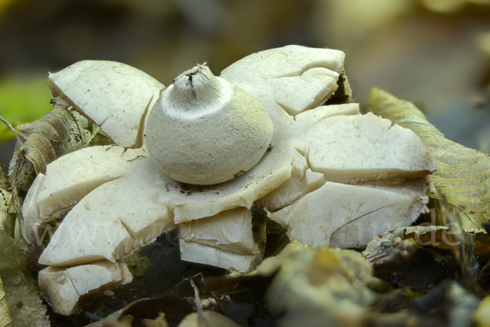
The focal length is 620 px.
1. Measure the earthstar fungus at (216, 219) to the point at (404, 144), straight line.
3.6 cm
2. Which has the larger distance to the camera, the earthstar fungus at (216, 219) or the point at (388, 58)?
The point at (388, 58)
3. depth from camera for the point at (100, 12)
13.3 cm
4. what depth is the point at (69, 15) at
13.2 cm
